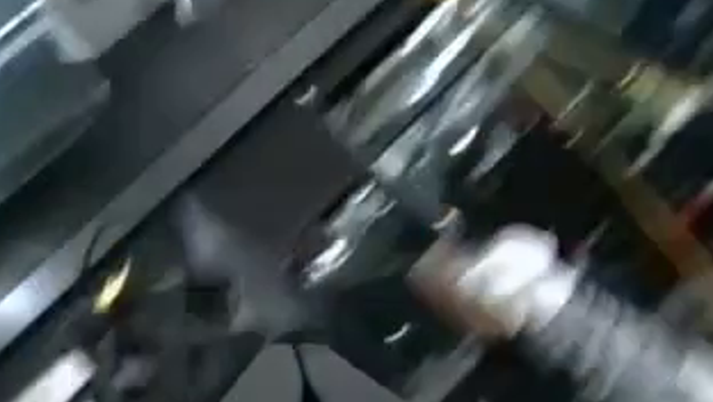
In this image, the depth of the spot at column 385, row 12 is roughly 458 cm.
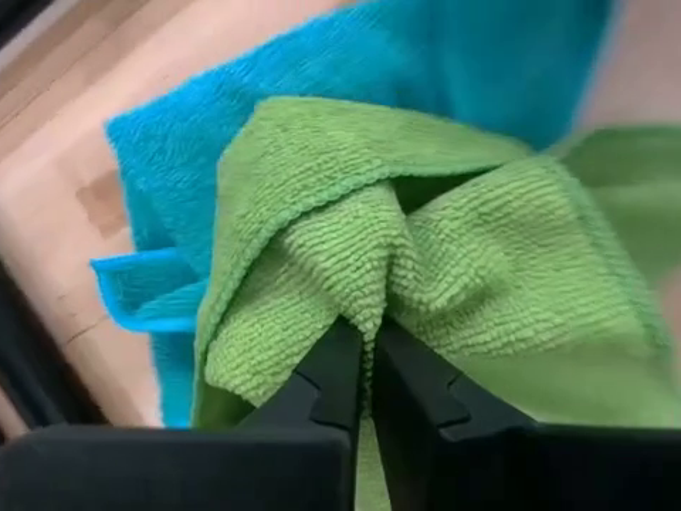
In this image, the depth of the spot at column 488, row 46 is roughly 16 cm.
